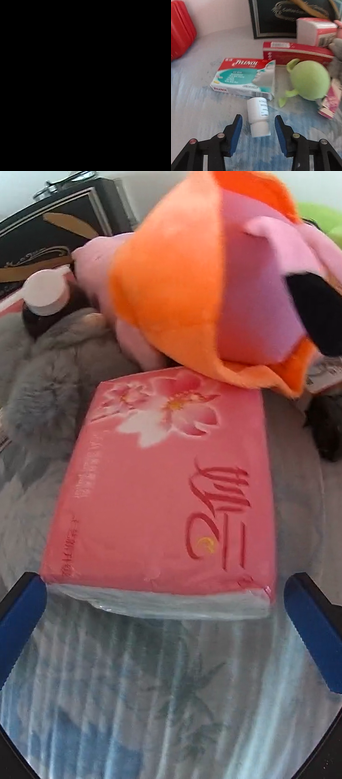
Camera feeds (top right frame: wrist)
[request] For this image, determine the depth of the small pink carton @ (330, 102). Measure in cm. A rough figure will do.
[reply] 12 centimetres
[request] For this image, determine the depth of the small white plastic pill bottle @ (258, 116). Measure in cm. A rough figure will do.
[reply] 11 centimetres
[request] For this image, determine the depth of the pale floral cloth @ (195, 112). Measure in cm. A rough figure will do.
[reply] 15 centimetres
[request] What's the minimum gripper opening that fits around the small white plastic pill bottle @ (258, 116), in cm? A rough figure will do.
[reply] 3 centimetres
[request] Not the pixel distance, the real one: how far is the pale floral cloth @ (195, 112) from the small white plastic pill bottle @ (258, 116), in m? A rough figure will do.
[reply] 0.12 metres
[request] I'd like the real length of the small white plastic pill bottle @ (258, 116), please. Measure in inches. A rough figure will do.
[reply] 2 inches
